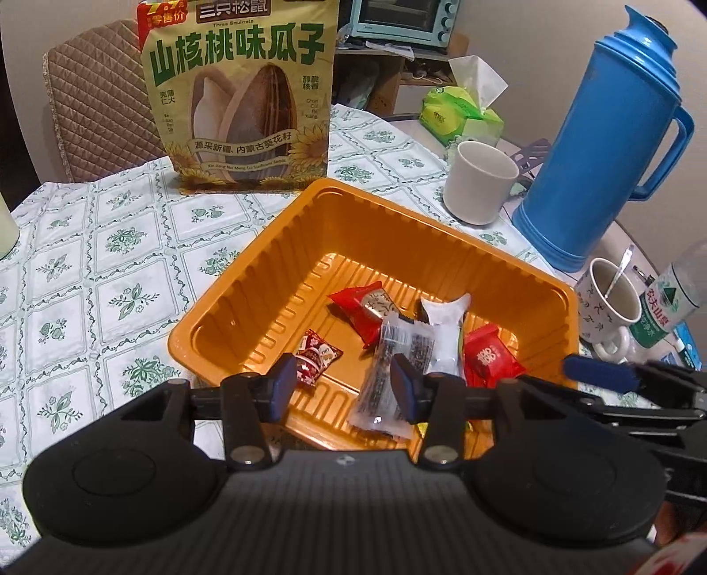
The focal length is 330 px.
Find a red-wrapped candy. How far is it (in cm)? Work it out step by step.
Pixel: (364, 304)
Opposite edges: (350, 320), (387, 294)
Size in the image = √((387 − 350)² + (320 − 294)²) = 45 px
Real size ≈ 3.8 cm
Depth = focal length × real size ÷ size in the image = 330 × 3.8 ÷ 45 = 27.9 cm
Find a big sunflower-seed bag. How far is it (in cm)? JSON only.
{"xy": [239, 74], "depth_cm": 25.8}
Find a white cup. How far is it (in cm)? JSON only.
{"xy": [482, 176], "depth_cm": 33.7}
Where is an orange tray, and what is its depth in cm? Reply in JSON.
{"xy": [340, 236], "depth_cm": 32.3}
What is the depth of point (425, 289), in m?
0.315
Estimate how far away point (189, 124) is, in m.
0.293
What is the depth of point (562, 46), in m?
0.660
